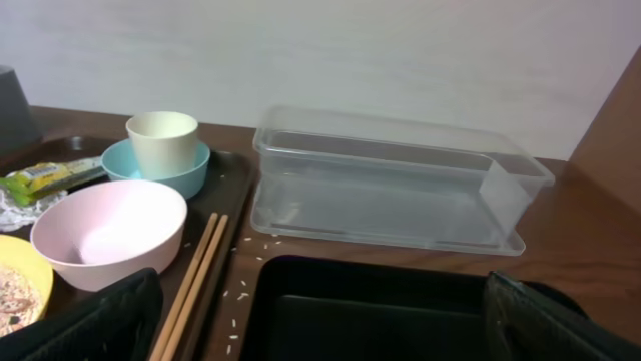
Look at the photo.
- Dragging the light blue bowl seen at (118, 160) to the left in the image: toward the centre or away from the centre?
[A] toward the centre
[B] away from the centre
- [B]
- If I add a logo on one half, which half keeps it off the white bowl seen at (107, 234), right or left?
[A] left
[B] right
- [B]
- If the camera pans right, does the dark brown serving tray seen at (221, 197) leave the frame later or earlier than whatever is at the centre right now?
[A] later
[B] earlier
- [B]
